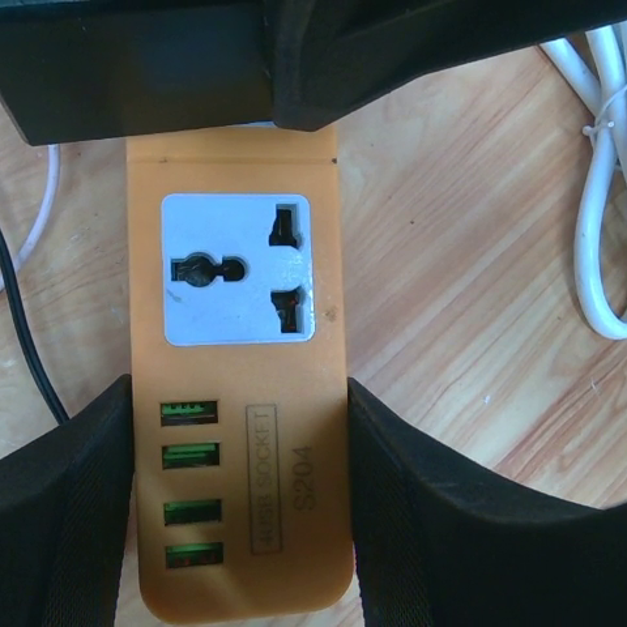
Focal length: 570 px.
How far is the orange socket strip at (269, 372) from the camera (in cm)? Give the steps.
True span: about 4.8 cm
Endpoints: (133, 377), (345, 370)
Apparent span = sqrt((345 - 133)^2 + (377 - 370)^2) = 212 px
Distance from the camera = focal length * true span / apparent span = 570 * 4.8 / 212 = 12.9 cm
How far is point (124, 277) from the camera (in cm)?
16.0
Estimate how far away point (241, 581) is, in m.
0.123
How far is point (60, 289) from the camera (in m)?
0.156
